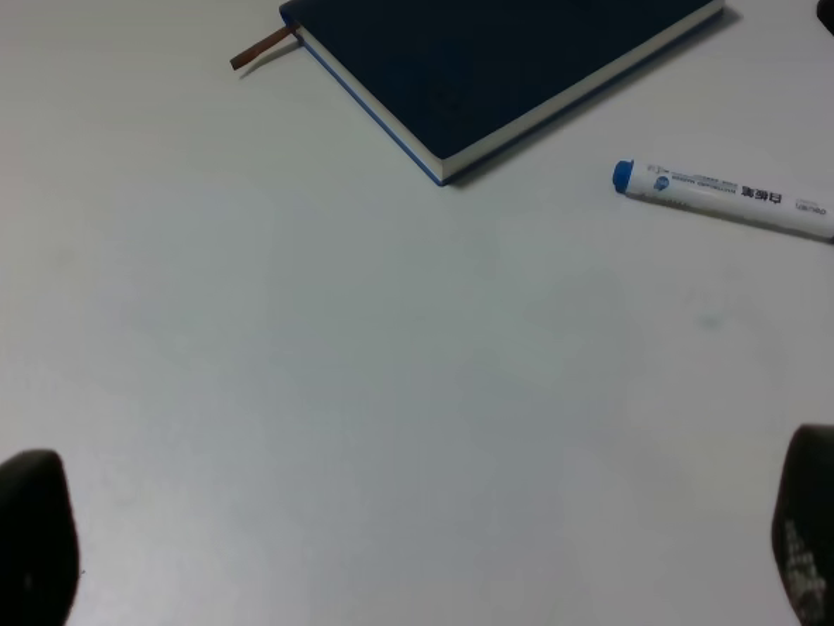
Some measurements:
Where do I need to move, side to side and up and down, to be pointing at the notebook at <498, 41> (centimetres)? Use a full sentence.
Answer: Aligning the claw with the notebook at <498, 41> in the gripper's frame takes 5.8 centimetres to the right and 1.7 centimetres up.
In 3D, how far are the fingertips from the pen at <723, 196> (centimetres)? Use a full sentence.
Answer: The pen at <723, 196> is located 34.6 centimetres from the end effector's fingertips.
